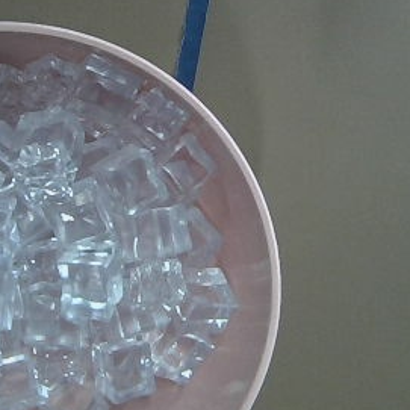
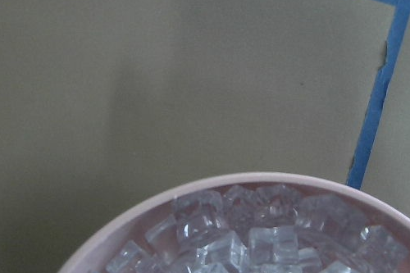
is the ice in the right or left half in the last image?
right
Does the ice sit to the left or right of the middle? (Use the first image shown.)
left
